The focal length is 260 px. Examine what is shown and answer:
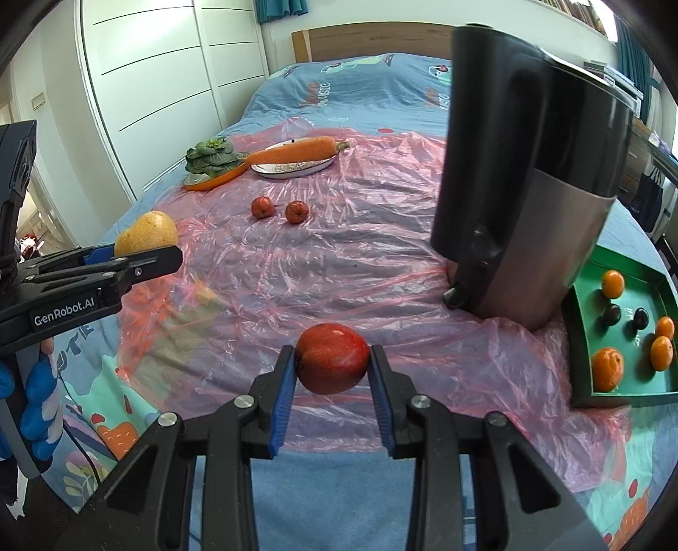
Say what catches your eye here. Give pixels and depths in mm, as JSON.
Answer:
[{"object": "round red apple", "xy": [332, 358], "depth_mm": 104}]

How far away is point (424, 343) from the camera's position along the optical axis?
0.663 ft

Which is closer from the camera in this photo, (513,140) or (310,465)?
(513,140)

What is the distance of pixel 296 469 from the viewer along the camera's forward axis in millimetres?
154

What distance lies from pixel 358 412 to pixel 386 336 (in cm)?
6.8

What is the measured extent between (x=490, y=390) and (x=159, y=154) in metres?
1.357

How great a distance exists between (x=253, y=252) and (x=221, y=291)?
0.066 metres

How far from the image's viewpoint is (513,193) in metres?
0.134

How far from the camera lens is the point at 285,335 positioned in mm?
232

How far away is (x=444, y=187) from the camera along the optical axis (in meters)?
0.129

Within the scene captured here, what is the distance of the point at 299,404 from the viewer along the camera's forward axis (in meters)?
0.188

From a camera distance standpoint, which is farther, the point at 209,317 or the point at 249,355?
the point at 209,317

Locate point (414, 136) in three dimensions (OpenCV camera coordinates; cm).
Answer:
(18.0, -32.2, 48.1)

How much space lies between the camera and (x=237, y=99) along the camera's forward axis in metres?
1.248

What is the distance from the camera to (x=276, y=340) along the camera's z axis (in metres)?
0.228

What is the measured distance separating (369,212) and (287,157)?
250 millimetres

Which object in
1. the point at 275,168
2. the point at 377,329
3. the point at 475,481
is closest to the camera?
the point at 475,481

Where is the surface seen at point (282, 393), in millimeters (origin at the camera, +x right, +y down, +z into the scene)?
(-18, 39, 87)
